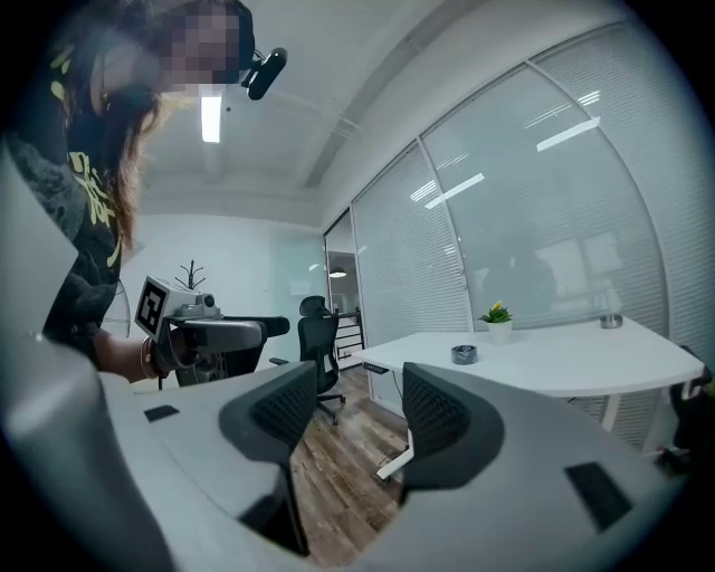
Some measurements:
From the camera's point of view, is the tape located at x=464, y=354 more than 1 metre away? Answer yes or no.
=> no
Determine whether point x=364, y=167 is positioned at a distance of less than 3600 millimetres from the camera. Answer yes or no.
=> yes
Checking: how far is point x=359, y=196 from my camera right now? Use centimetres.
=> about 185.3 centimetres
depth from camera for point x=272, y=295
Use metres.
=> about 2.094 metres
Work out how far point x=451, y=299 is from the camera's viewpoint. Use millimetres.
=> about 988 millimetres
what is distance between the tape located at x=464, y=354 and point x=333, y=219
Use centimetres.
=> about 231.4 centimetres
